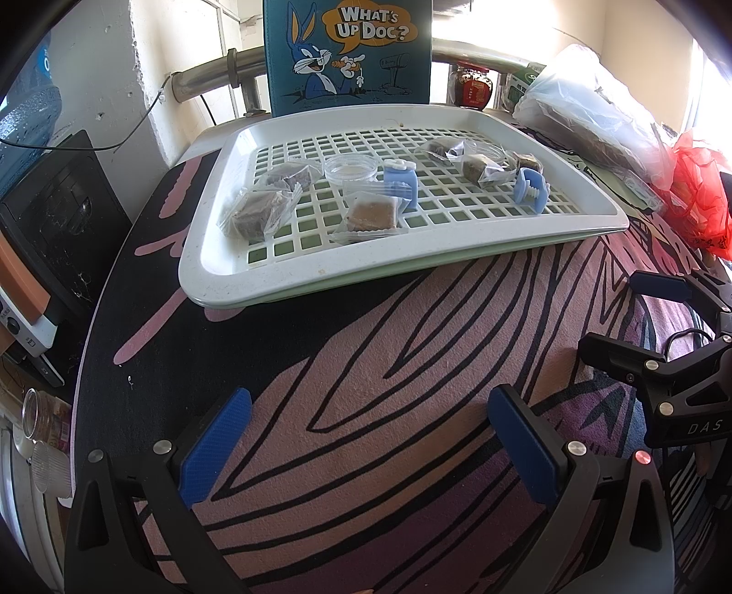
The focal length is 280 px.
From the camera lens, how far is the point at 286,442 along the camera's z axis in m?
0.10

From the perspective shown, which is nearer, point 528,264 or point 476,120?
point 528,264

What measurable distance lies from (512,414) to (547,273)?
0.373 feet

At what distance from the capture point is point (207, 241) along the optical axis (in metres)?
0.12

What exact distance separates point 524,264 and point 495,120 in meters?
0.23

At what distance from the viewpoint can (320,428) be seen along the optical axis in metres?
0.10

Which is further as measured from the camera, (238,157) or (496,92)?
(496,92)

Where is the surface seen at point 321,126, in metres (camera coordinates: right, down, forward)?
(-0.050, -0.195, 0.257)

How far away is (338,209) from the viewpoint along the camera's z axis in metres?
0.17

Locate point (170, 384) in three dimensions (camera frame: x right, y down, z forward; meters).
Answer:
(-0.099, 0.039, 0.111)

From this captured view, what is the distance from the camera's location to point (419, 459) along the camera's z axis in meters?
0.10

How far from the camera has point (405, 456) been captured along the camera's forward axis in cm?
9.8

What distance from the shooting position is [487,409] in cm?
10.6

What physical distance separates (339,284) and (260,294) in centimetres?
3.1

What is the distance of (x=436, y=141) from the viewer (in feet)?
0.69

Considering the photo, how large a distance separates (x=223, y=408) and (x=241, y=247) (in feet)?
0.33

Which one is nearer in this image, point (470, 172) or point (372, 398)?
point (372, 398)
